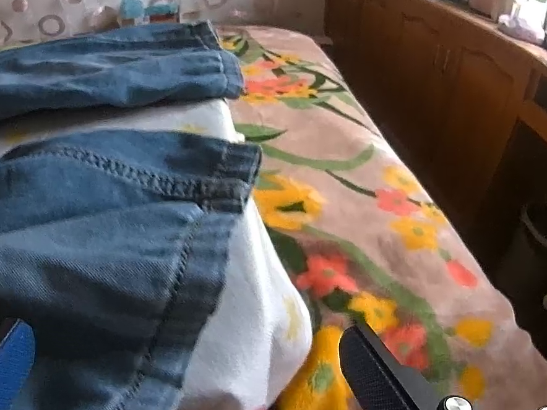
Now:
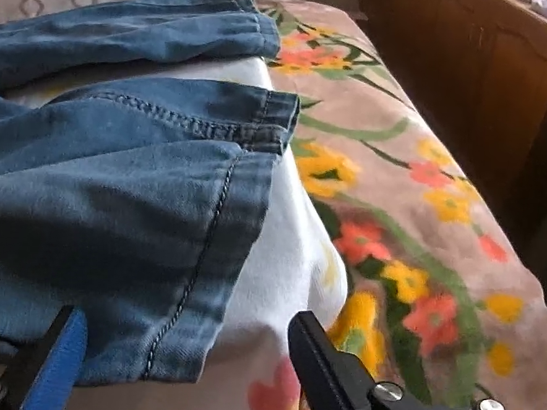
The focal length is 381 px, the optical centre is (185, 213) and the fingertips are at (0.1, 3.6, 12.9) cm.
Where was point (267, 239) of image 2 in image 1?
[227, 302]
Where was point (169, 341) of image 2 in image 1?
[131, 408]
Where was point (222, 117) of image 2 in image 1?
[182, 172]
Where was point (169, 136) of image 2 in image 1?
[129, 194]
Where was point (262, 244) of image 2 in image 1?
[223, 309]
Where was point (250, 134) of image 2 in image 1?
[210, 190]
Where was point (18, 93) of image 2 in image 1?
out of view
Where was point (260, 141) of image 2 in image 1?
[221, 198]
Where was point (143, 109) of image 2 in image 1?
[102, 166]
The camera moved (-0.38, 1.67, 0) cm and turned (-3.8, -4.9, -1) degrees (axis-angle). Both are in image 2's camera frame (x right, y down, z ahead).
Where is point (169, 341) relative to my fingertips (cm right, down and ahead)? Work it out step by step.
In image 1: (131, 408)
Lens distortion: too large to triangulate
Estimated depth ≈ 11.5 cm
Right of the camera = (x − centre x) × depth / focal length = (169 − 185) × 11.5 / 381 = -0.5 cm
Down from the camera = (y − centre y) × depth / focal length = (341 − 213) × 11.5 / 381 = 3.9 cm
Offset = (right, down, depth) − fingertips = (-0.5, 3.9, 11.5) − (0.1, 3.6, 12.9) = (-0.6, 0.3, -1.4) cm
Between the fingers? yes
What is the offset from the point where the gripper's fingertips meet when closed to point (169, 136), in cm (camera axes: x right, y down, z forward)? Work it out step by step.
In image 1: (129, 194)
Lens distortion: small
Corrected for the turn = (129, 194) rotated by (3.8, 4.9, 1) degrees = (162, 168)
Parallax in y = 168 − 136 = 32 px
Pixels from centre = 168 − 213 = -45 px
Depth = (focal length × move down − pixels from centre × move ahead) / parallax = (381 × 1.67 − (-45) × 0) / 32 = (636.27 − 0) / 32 = 636.27 / 32 = 19.9 cm
Right of the camera = (x − centre x) × depth / focal length = (169 − 185) × 19.9 / 381 = -0.8 cm
Down from the camera = (y − centre y) × depth / focal length = (136 − 213) × 19.9 / 381 = -4.0 cm
Offset = (right, down, depth) − fingertips = (-0.8, -4.0, 19.9) − (0.1, 3.6, 12.9) = (-0.9, -7.6, 7.0) cm
Between the fingers? no
